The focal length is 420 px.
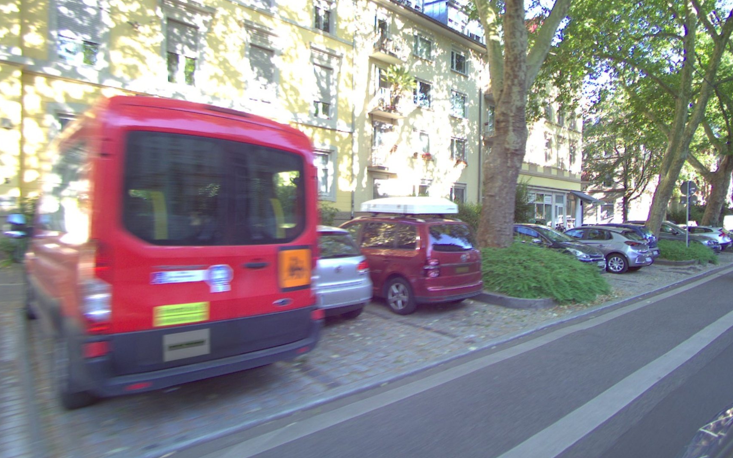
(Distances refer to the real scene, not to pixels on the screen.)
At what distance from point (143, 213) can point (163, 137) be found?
0.56 m

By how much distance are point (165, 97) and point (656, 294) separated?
1079 cm

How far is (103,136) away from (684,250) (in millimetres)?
19625

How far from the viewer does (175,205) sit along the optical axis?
321 centimetres

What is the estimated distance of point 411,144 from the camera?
23509mm

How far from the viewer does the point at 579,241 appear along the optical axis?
12.0 m

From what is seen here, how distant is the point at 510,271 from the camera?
8.69 meters

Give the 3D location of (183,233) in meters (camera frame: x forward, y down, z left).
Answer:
(3.27, 0.04, 1.39)

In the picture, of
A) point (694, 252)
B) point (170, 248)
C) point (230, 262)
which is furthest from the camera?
point (694, 252)

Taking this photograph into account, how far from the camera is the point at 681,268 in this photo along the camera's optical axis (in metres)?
14.5

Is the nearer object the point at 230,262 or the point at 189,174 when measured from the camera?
the point at 189,174

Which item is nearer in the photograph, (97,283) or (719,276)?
(97,283)

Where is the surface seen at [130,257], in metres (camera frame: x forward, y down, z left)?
(3.03, 0.19, 1.66)

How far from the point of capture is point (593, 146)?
4353cm

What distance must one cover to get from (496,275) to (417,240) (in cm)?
263

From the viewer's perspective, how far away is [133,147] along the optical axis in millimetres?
3056

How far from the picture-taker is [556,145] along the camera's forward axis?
1373 inches

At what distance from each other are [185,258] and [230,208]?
1.71 feet

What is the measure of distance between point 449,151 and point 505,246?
16403mm

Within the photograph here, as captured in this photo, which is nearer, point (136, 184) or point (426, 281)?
point (136, 184)

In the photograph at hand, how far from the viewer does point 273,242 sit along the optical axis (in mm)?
3762

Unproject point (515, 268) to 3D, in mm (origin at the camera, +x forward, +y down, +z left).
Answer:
(8768, 775, -3090)

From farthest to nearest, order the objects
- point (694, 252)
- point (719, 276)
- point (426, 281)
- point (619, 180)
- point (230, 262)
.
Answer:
point (619, 180)
point (694, 252)
point (719, 276)
point (426, 281)
point (230, 262)
